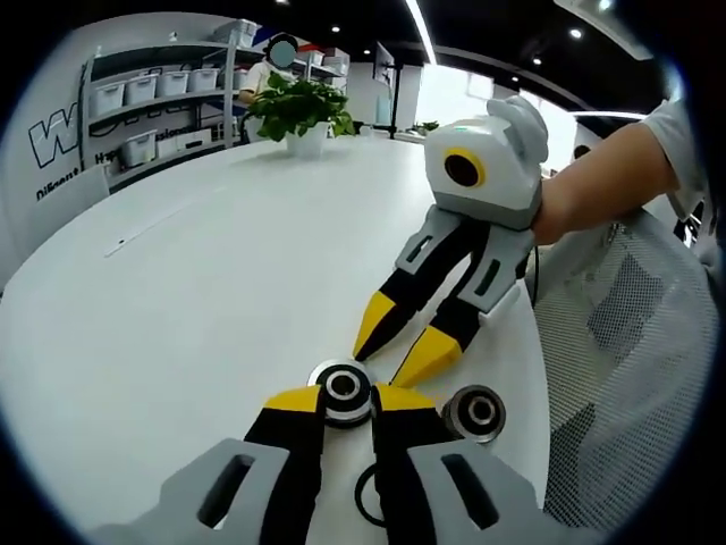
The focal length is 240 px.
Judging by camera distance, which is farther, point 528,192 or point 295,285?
point 295,285

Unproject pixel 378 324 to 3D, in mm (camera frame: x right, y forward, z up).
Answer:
(12, 155, -31)

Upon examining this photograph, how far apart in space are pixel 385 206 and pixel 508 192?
30.3 cm

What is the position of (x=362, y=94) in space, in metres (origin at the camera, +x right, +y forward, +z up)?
(0.060, 3.806, 3.628)

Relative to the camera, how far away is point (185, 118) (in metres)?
1.65

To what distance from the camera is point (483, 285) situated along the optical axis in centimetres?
12.6

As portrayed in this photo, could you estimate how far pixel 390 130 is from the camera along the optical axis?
1.79 meters

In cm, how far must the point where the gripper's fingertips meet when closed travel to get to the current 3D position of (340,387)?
1.9

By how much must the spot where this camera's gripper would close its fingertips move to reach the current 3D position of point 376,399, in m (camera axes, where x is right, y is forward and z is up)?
(0.004, -0.020, 0.005)

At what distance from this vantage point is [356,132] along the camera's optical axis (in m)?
1.69

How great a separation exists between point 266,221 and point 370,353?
0.821ft

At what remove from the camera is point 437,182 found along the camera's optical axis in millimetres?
144

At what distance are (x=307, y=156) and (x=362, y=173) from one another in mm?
269

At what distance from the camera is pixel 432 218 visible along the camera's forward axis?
17.4 cm

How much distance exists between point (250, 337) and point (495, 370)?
19.6cm

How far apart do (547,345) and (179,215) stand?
0.58m

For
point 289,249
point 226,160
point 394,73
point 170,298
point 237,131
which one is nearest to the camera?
point 170,298

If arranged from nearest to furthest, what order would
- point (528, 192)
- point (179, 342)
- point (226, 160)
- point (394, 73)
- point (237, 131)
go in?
point (528, 192) → point (179, 342) → point (226, 160) → point (394, 73) → point (237, 131)

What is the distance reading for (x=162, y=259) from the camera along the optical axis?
23.2 cm

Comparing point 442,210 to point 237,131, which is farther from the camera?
point 237,131

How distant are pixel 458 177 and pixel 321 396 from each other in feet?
0.46

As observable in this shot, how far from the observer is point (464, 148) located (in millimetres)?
110

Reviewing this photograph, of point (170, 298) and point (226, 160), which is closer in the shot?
point (170, 298)

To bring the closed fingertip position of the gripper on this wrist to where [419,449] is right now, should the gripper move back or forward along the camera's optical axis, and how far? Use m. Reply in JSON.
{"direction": "back", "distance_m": 0.060}

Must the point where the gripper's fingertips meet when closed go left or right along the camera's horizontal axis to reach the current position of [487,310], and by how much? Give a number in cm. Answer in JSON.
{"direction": "right", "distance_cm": 6.6}

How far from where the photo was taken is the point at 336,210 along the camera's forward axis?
36.6 centimetres

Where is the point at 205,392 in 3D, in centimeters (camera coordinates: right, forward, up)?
(-10.4, 12.5, -7.8)
